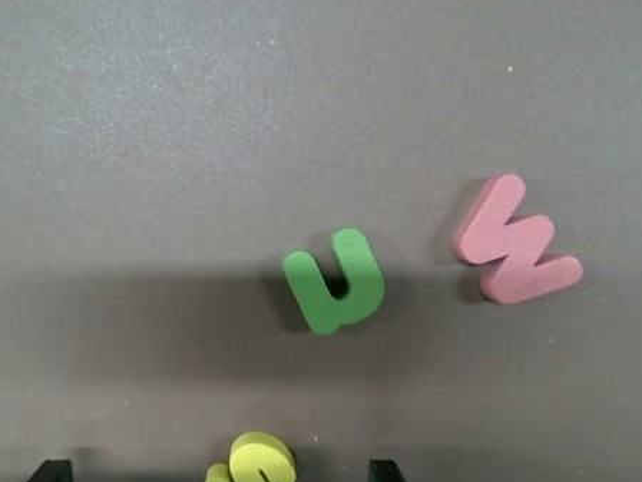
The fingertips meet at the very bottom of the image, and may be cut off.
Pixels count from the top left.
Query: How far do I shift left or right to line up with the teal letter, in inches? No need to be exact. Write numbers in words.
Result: right one inch
